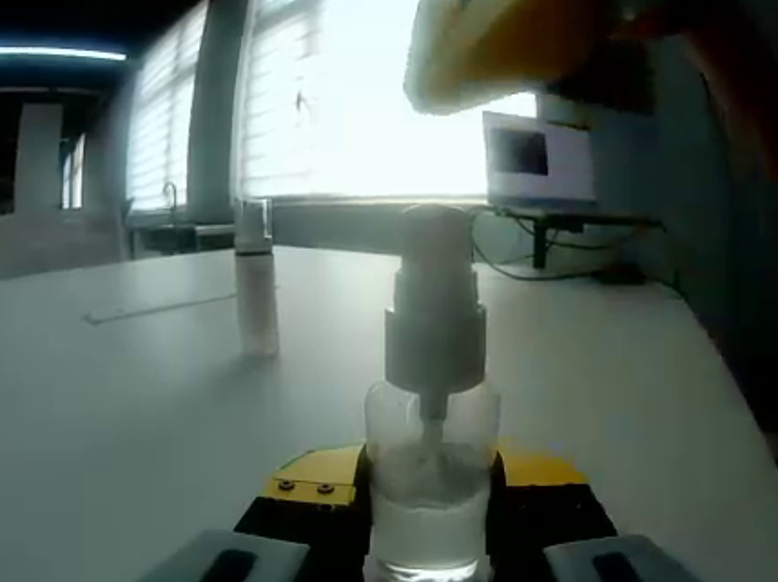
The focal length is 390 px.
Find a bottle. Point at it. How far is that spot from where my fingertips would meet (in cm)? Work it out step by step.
Where the fingertips would meet: at (407, 431), depth ≈ 12.4 cm
Bottle: at (432, 416), depth ≈ 7.8 cm
Ahead = object depth − fingertip depth = 7.8 − 12.4 = -4.6 cm
Right of the fingertips ≈ 0.6 cm
Down from the fingertips ≈ -2.2 cm
Total distance = √(ahead² + right² + down²) = √((-4.6)² + 0.6² + (-2.2)²) = 5.1 cm
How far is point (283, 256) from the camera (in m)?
0.930
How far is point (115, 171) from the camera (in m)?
3.295
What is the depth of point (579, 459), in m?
0.156
